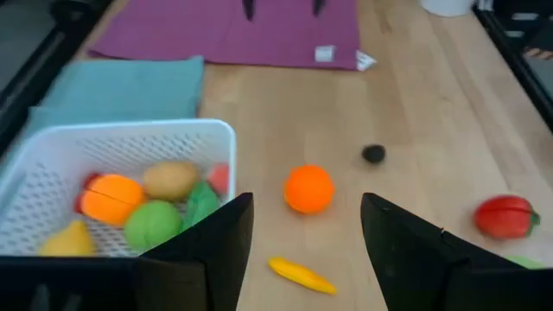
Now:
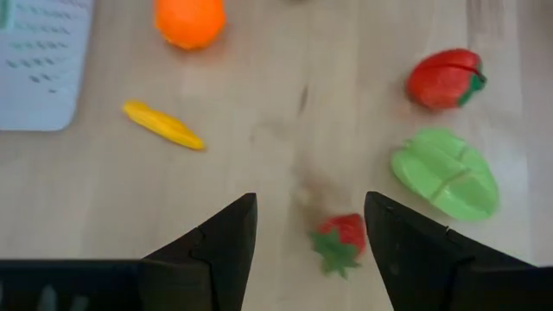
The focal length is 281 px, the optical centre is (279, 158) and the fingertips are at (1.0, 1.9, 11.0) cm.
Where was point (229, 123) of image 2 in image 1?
[348, 269]
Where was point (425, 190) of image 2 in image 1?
out of view
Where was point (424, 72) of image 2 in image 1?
[487, 213]
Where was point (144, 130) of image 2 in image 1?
[289, 282]
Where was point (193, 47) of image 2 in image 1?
[312, 212]
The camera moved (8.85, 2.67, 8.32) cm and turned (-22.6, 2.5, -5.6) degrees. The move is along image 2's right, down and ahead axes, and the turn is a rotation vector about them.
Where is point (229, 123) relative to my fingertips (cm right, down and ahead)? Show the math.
In image 1: (348, 269)
Lens distortion: small
With the camera's turn undone = (348, 269) rotated by (22.6, -2.5, 5.6) degrees = (325, 158)
Parallax in x = 325 - 229 = 96 px
Pixels from centre = 325 - 279 = 46 px
Depth = (focal length · move right - pixels from centre · move ahead) / parallax = (281 · 8.85 - 46 · 8.32) / 96 = (2486.85 - 382.72) / 96 = 2104.13 / 96 = 21.9 cm
Right of the camera = (x - centre x) · depth / focal length = (229 - 279) · 21.9 / 281 = -3.9 cm
Down from the camera = (y - centre y) · depth / focal length = (123 - 158) · 21.9 / 281 = -2.7 cm
From the fingertips = (right, down, depth) - fingertips = (-3.9, -2.7, 21.9) - (1.0, 1.9, 11.0) = (-4.9, -4.6, 10.9) cm
Between the fingers? no
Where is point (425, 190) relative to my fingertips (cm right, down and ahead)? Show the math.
In image 1: out of view, so can't triangulate
Estimated depth ≈ 18.9 cm
Right of the camera = (x - centre x) · depth / focal length = (425 - 279) · 18.9 / 281 = 9.8 cm
Down from the camera = (y - centre y) · depth / focal length = (190 - 158) · 18.9 / 281 = 2.2 cm
From the fingertips = (right, down, depth) - fingertips = (9.8, 2.2, 18.9) - (1.0, 1.9, 11.0) = (8.8, 0.3, 7.9) cm
Between the fingers? no
